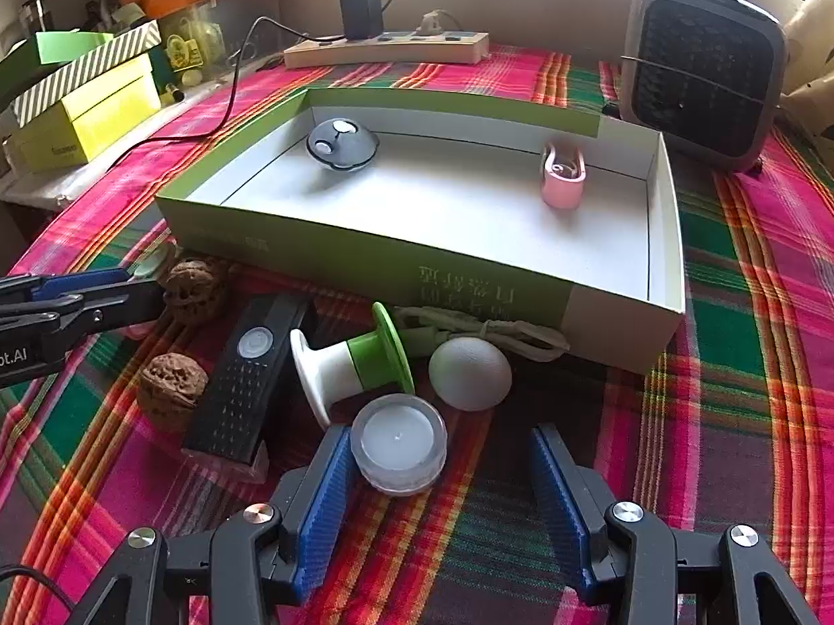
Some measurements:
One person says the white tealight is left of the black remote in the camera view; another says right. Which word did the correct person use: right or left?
right
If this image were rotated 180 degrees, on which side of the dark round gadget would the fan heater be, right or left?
left
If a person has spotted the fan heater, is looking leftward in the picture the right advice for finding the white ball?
yes
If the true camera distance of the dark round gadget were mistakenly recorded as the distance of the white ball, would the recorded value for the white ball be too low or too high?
too high
